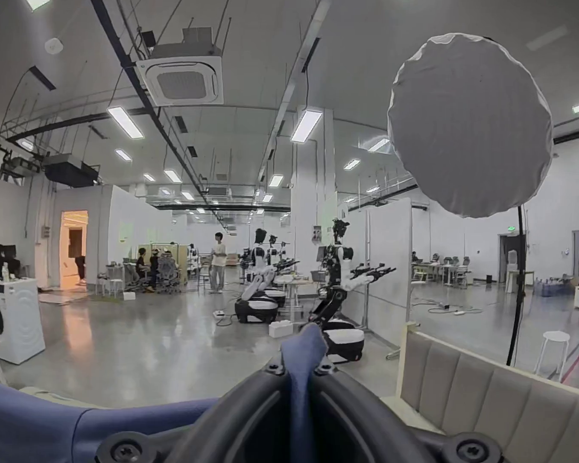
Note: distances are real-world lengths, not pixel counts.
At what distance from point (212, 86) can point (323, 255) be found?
8.473 feet

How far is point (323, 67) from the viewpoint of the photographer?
4610 mm

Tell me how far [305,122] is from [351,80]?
2220 mm

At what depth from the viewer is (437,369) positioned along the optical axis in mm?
715

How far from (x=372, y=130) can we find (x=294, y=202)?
3741 mm

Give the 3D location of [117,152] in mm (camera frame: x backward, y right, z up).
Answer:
(-7074, -6133, 2972)

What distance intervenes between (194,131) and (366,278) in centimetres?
736.4

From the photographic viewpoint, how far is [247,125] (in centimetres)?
719.1

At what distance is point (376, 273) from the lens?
237.4 cm

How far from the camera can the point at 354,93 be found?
5.512 meters

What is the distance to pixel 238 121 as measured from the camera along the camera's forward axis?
22.966ft

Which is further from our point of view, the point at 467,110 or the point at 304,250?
the point at 304,250

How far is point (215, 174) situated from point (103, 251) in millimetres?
4867

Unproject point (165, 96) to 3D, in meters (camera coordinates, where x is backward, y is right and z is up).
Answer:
(-2.796, -1.728, 1.914)

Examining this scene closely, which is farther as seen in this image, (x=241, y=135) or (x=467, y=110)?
(x=241, y=135)

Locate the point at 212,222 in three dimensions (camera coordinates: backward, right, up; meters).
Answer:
(-7.890, -2.575, 0.340)

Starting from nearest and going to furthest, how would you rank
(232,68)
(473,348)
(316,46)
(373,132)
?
(473,348) < (316,46) < (232,68) < (373,132)

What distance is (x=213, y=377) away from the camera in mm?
1959

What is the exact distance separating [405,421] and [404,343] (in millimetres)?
365

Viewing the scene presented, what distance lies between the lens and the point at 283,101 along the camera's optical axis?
4.602m

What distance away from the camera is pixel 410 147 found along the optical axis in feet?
3.561

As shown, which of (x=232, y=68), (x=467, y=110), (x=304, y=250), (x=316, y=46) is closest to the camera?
(x=467, y=110)

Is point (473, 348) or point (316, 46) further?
point (316, 46)
